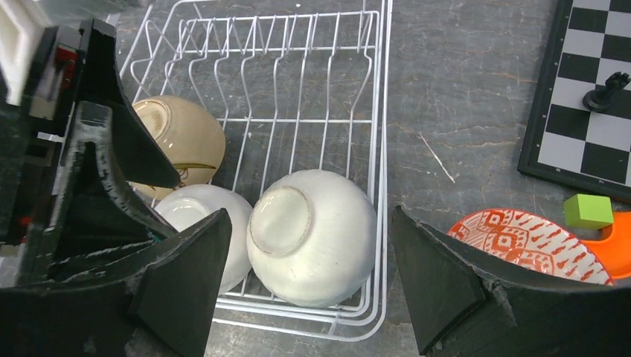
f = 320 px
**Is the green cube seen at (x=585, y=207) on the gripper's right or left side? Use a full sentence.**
To center on the green cube seen at (x=585, y=207), the arm must translate right.

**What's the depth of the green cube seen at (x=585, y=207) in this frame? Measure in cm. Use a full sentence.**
From the lens, the green cube seen at (x=585, y=207) is about 28.0 centimetres away.

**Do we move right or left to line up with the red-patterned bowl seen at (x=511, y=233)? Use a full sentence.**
With the gripper as reference, the red-patterned bowl seen at (x=511, y=233) sits to the right.

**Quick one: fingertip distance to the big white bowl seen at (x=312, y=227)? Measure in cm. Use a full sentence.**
Measured from the fingertips, the big white bowl seen at (x=312, y=227) is 8.2 centimetres away.

